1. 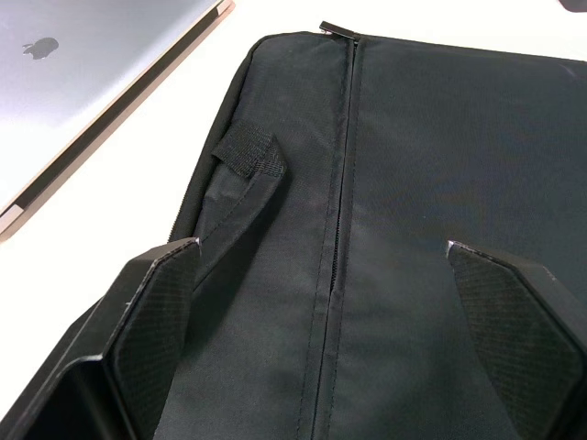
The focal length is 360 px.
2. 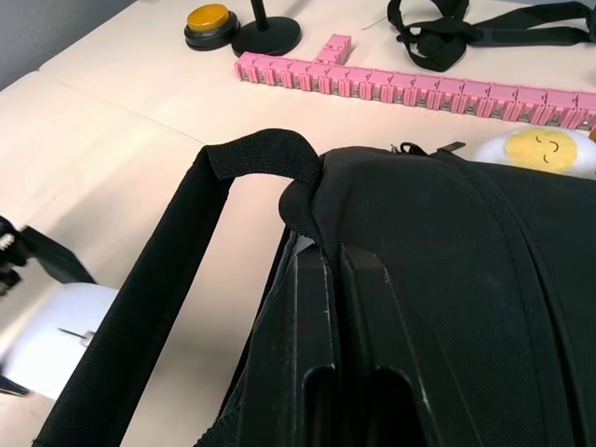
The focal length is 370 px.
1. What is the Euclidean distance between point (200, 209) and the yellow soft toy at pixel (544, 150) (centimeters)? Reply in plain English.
My estimate is 25.7 centimeters.
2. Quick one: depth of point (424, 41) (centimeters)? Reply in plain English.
43.6 centimeters or so.
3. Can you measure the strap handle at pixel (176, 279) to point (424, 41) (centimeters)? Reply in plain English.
About 43.8 centimeters apart.
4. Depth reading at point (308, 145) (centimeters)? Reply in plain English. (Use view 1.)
That's 24.3 centimeters.
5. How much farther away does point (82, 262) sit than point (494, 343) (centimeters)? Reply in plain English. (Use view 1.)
Around 14.0 centimeters deeper.
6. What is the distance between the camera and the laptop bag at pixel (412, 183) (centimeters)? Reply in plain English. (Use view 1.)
Maybe 22.7 centimeters.
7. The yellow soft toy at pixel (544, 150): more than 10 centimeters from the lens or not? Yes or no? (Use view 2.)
yes
